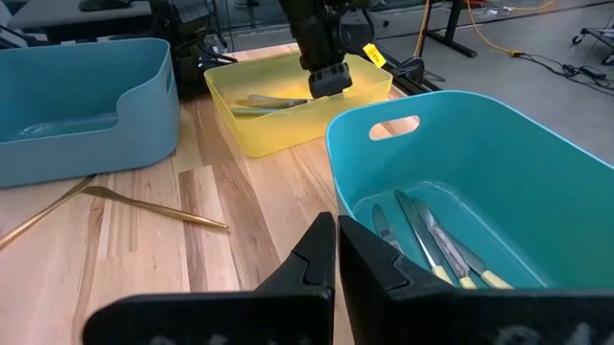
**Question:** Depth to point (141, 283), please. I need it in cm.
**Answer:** About 29.7 cm

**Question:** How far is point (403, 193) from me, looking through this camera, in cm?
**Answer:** About 37.6 cm

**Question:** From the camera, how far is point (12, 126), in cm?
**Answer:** About 46.9 cm

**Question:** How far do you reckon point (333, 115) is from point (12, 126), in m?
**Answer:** About 0.487 m

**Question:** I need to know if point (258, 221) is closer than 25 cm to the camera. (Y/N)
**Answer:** N

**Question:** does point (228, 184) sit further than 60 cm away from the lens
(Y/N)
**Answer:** N

